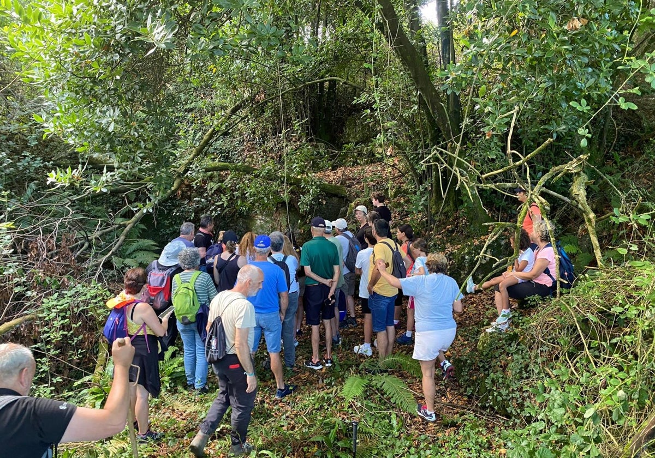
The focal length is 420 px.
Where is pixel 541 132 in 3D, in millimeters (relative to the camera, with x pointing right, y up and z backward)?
(3917, 1766, -7648)

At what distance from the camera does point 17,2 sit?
13.8 feet

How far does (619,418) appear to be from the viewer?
11.6 ft

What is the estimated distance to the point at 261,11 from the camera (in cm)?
532

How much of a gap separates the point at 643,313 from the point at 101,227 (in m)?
8.44

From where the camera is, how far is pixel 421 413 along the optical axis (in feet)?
15.9

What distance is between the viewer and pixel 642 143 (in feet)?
27.9

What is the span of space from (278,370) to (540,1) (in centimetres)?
537

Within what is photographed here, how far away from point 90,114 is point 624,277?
6.46 metres

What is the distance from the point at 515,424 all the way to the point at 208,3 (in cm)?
564

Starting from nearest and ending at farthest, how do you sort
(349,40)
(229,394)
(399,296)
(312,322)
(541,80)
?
(229,394)
(541,80)
(312,322)
(399,296)
(349,40)

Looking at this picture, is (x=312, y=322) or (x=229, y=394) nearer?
(x=229, y=394)

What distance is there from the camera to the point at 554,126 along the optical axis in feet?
18.9

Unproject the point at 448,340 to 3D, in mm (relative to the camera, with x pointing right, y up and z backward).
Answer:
(1381, -1270, -4746)

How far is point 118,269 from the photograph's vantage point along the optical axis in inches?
292

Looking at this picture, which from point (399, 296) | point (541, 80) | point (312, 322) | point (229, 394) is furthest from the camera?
point (399, 296)

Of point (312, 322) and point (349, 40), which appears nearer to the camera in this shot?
point (312, 322)

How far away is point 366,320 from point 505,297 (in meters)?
1.98

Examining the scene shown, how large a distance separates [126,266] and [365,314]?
4.48 metres

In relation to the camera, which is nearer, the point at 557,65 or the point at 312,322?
the point at 557,65

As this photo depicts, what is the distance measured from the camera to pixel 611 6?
4.58 meters

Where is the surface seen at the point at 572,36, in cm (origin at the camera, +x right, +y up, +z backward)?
(281, 222, -480)

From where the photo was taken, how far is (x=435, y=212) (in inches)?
346
